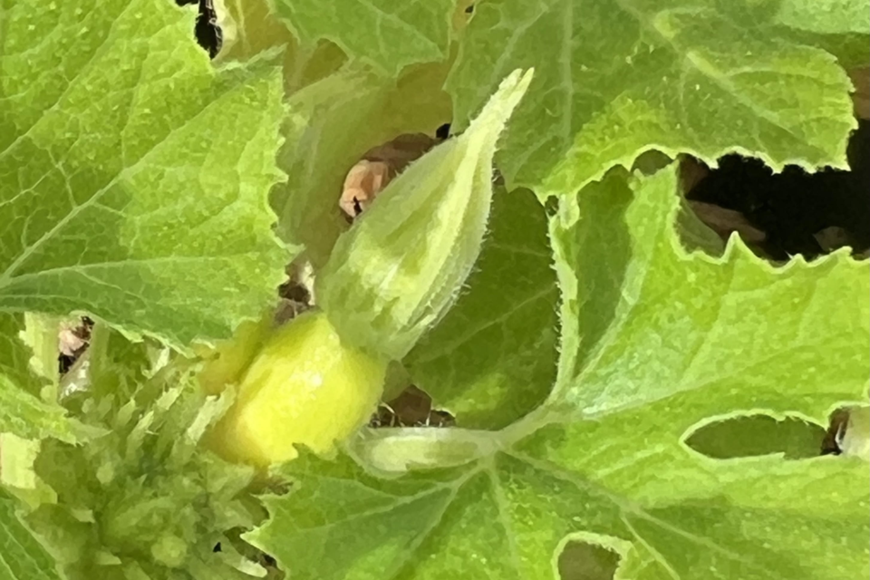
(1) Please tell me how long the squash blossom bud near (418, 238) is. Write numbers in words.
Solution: five centimetres
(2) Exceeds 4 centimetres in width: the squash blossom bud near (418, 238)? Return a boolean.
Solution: false
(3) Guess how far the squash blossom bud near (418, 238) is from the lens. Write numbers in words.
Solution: thirty-three centimetres
